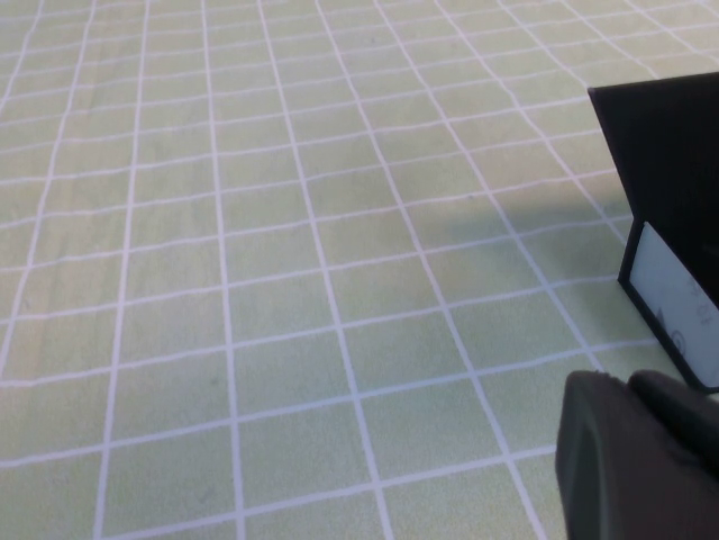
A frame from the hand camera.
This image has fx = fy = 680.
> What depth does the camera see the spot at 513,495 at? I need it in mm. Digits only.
232
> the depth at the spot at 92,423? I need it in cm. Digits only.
26.5
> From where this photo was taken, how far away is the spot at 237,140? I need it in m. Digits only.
0.417
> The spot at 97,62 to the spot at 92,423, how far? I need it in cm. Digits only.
34.4
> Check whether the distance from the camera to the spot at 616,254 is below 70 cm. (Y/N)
Y.
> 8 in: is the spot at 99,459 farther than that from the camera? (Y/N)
Y.
